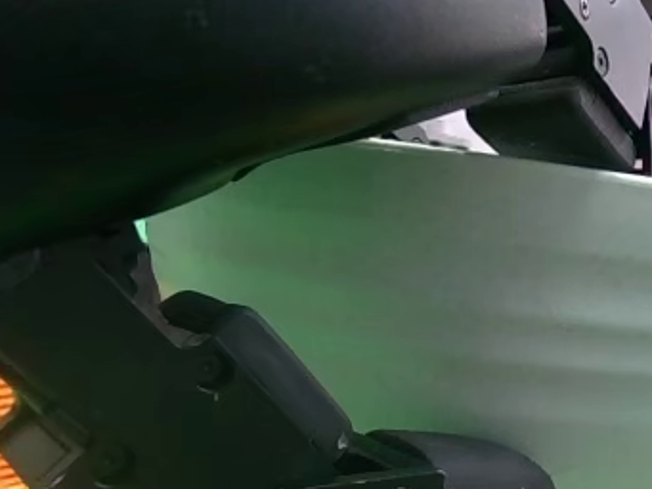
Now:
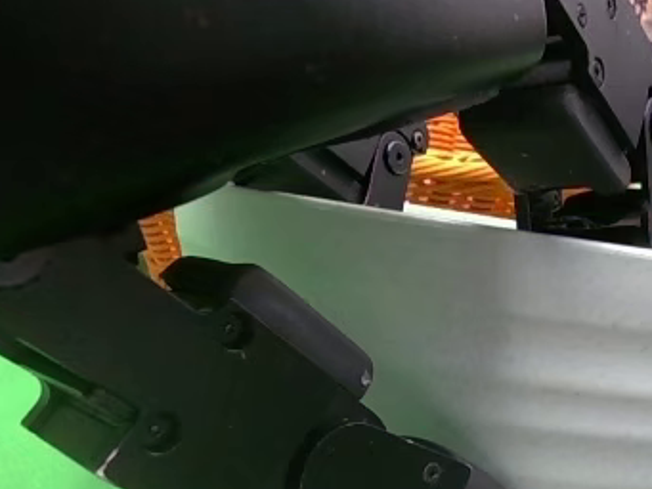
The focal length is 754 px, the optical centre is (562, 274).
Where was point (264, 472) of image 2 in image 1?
on the gripper
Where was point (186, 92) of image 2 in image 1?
on the gripper
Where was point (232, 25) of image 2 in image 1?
on the gripper
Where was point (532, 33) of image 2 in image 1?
on the gripper
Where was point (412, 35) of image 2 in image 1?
on the gripper
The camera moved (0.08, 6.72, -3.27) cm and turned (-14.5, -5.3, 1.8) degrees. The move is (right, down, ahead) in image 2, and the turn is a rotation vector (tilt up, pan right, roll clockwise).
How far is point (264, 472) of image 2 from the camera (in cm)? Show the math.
Same point in image 1: it moves with the camera, so can't triangulate
Estimated depth ≈ 7.3 cm
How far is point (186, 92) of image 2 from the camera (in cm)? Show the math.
Same point in image 1: it moves with the camera, so can't triangulate
Estimated depth ≈ 5.1 cm
